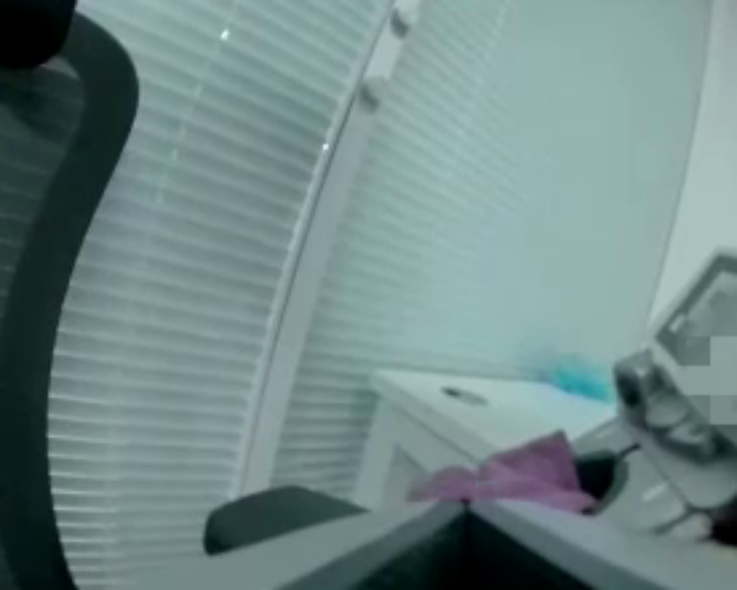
Q: I'm checking: pixel (647, 505) further than 6 centimeters from the camera?
1. Yes
2. No
A: 1
Q: Which one is farther, camera-wise: pixel (391, 254) or pixel (166, 225)?
1. pixel (166, 225)
2. pixel (391, 254)
A: 2
Q: How far apart, point to point, are pixel (166, 225) and pixel (140, 297)?
1. 14.6 centimeters
2. 7.9 centimeters
A: 2
Q: Which is farther from the spot the photo was taken from, pixel (185, 4) or pixel (607, 14)?
1. pixel (185, 4)
2. pixel (607, 14)
A: 2
Q: I want to know how far pixel (233, 89) is from the camera.
1. 41.1 centimeters
2. 27.6 centimeters
A: 1
Q: What's the range from the camera to pixel (140, 297)?
1. 18.2 centimeters
2. 60.7 centimeters
3. 27.2 centimeters
4. 40.6 centimeters
A: 4
